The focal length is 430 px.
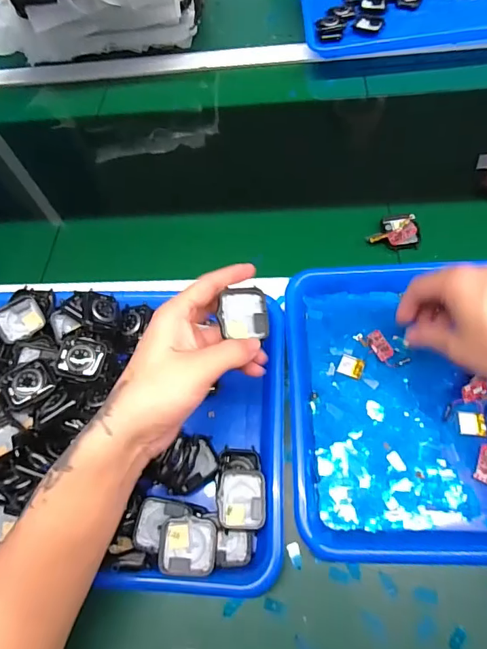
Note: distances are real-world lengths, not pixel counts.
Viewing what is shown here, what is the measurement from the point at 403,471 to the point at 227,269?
0.222 metres

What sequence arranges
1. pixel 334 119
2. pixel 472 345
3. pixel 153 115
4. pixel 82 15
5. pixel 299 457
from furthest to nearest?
pixel 334 119 > pixel 153 115 > pixel 82 15 > pixel 299 457 > pixel 472 345

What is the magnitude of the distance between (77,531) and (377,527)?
0.225 metres

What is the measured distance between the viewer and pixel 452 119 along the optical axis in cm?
157.6

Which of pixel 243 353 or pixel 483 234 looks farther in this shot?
pixel 483 234

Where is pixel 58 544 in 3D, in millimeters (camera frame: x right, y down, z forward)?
(-111, 130, 273)

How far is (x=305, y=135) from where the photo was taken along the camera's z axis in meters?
1.051

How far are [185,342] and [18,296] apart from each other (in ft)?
0.759

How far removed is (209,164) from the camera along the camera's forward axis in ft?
3.222

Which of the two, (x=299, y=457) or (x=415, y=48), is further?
(x=415, y=48)

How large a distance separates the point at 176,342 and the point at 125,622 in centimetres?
22.4

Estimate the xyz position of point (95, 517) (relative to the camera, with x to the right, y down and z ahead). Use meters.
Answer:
(-0.093, 0.119, 0.283)

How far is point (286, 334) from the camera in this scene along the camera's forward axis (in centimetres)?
41.2

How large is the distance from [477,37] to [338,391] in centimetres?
57.6

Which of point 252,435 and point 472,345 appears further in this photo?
point 252,435

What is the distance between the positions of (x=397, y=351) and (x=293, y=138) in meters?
0.806

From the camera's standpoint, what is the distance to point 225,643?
13.72 inches

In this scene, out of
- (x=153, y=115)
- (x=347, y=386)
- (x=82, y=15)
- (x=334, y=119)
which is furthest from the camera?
(x=334, y=119)

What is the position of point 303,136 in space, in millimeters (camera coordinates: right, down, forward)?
(155, -485, 1050)

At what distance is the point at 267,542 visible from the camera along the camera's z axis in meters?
0.347

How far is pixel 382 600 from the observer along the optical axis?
347 millimetres

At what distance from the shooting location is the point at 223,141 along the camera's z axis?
3.157 ft

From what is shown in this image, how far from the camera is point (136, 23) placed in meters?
0.585
